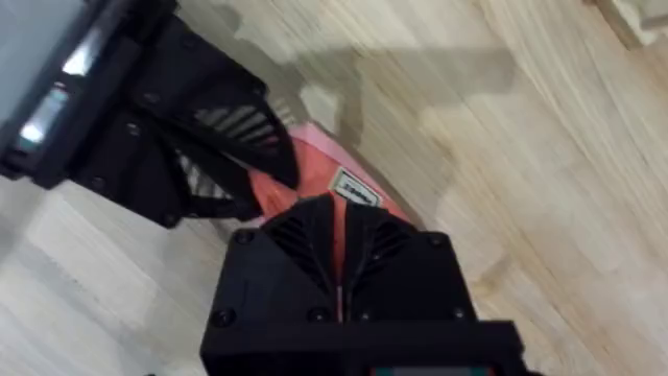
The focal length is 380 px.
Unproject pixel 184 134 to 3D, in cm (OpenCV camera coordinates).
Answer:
(-7.5, -2.4, 18.7)

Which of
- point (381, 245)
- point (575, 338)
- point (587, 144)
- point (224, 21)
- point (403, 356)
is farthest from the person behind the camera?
point (575, 338)

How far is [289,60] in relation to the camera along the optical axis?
270 millimetres

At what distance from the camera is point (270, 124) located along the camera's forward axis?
7.70 inches

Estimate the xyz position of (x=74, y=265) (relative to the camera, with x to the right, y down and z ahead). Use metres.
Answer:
(-0.210, 0.067, 0.303)

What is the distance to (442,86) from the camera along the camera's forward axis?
277 mm

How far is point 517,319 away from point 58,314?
0.380 metres

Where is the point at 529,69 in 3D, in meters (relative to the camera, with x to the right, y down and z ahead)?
(0.138, -0.081, 0.275)

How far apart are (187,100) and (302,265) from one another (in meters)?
0.092

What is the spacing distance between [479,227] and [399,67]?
13.9cm

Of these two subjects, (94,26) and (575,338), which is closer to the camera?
(94,26)

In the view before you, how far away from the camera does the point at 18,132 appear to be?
0.148 metres

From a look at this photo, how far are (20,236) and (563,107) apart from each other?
1.395ft

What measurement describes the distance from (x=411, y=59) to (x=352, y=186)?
103 millimetres

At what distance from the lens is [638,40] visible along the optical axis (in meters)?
0.258

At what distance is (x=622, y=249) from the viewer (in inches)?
12.16

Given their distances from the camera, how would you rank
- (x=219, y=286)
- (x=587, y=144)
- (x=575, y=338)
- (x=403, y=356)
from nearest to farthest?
1. (x=403, y=356)
2. (x=219, y=286)
3. (x=587, y=144)
4. (x=575, y=338)

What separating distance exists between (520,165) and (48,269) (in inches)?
14.92

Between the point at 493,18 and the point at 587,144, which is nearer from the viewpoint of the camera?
the point at 493,18

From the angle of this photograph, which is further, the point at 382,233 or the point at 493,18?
the point at 493,18

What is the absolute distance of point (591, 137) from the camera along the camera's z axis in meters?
0.287

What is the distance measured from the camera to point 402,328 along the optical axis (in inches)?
4.24

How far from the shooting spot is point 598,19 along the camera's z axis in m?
0.268
